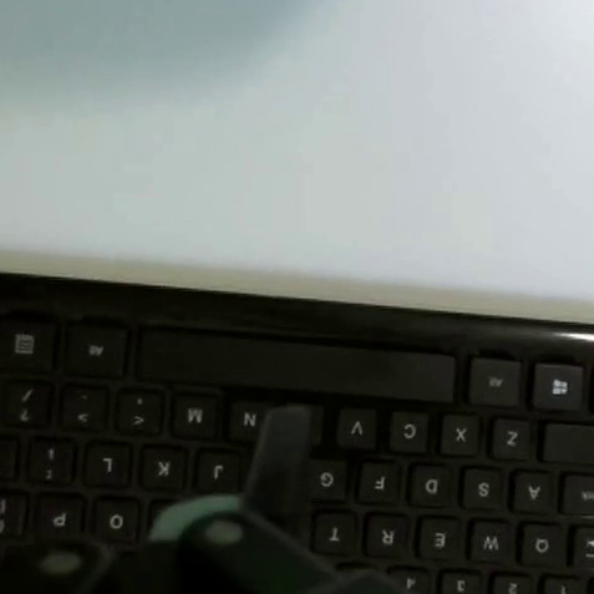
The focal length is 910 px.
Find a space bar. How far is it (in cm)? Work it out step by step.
Position in the image: (208, 359)
Endpoints: (139, 353), (454, 378)
Apparent size = sqrt((454 - 139)**2 + (378 - 353)**2) = 316 px
Physical size ~ 11.2 cm
Depth = focal length * physical size / apparent size = 910 * 11.2 / 316 = 32.3 cm
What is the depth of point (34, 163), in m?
0.33
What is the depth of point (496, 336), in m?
0.33
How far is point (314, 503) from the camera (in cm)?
33.0
